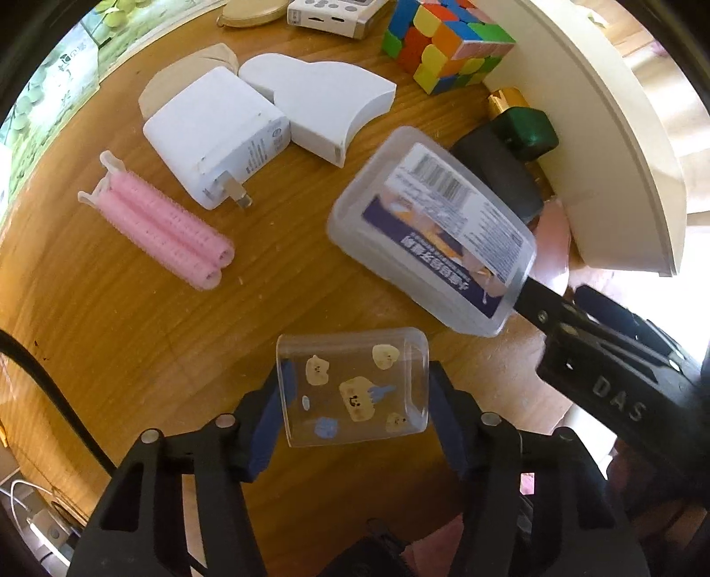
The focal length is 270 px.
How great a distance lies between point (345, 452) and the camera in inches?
5.06

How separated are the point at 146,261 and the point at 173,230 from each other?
36 millimetres

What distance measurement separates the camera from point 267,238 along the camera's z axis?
0.394 ft

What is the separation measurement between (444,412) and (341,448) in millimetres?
68

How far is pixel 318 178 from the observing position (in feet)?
0.40

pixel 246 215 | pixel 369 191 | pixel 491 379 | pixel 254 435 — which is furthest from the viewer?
pixel 491 379

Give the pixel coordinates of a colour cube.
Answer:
(443, 40)

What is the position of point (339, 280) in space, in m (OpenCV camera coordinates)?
(-0.008, -0.008, 0.126)

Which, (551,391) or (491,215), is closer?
(491,215)

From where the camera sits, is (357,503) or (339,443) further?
(357,503)

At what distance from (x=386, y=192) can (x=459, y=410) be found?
81mm

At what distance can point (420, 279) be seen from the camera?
98 mm

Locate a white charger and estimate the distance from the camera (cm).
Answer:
[218,132], 8.6 cm

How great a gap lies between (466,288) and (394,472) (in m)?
0.11

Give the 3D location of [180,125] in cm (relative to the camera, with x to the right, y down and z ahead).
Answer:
(-7.6, -7.4, 8.3)

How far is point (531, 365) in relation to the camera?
14.8 centimetres

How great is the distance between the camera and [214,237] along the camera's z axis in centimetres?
10.0

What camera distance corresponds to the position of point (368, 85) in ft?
0.34

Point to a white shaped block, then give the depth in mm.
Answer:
(328, 102), 100 mm

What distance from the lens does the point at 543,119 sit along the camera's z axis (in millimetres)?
107
